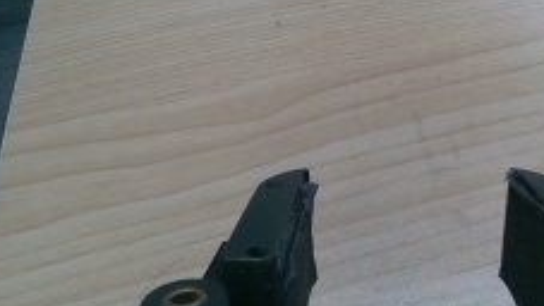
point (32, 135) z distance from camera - 20.8 cm
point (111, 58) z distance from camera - 22.1 cm
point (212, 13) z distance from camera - 22.2 cm
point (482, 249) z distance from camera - 13.9 cm
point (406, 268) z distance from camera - 14.2 cm
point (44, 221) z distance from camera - 18.4 cm
